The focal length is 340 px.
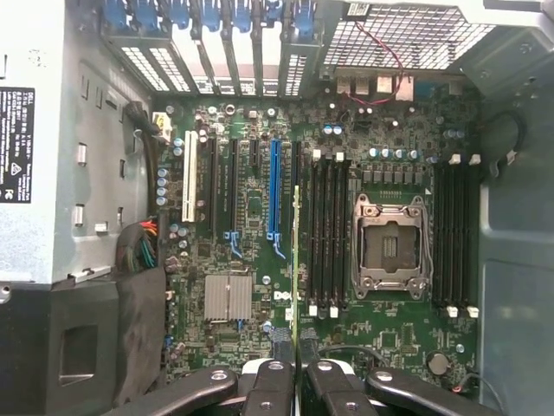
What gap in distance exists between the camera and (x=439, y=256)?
337 millimetres

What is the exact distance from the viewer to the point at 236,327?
0.332 meters

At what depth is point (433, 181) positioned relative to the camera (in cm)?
34.3

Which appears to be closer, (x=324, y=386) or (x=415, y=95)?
(x=324, y=386)

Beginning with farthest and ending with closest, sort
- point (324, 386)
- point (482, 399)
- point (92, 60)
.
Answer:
point (482, 399), point (92, 60), point (324, 386)

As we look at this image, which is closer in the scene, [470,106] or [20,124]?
[20,124]

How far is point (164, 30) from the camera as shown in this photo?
228 millimetres

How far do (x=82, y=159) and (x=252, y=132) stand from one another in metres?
0.166

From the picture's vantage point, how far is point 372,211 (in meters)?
0.336

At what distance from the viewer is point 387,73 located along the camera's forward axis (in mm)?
313

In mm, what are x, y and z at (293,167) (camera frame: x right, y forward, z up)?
(17, 335, 43)

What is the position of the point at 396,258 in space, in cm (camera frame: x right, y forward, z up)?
(11.9, 33.7, -4.6)

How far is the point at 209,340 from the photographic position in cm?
32.9

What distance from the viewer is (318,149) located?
1.115ft

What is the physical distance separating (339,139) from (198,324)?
22.9cm

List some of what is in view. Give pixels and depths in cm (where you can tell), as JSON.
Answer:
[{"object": "black label", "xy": [16, 143], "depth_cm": 18.7}, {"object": "ram", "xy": [297, 251]}]

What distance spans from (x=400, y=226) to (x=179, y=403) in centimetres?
29.4

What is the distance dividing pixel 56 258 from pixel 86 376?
0.239ft
